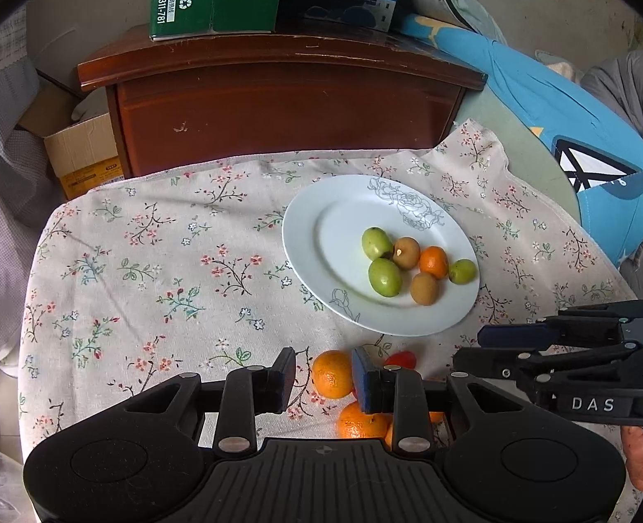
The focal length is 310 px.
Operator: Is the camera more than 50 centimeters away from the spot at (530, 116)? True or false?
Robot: false
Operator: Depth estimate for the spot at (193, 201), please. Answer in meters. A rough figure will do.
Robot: 0.30 meters
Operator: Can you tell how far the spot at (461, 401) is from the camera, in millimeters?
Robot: 75 millimeters
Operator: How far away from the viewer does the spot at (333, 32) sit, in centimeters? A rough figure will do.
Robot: 29 centimeters
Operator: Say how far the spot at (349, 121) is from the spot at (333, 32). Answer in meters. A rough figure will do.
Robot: 0.12 meters
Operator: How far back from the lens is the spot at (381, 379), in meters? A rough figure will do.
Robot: 0.11 meters
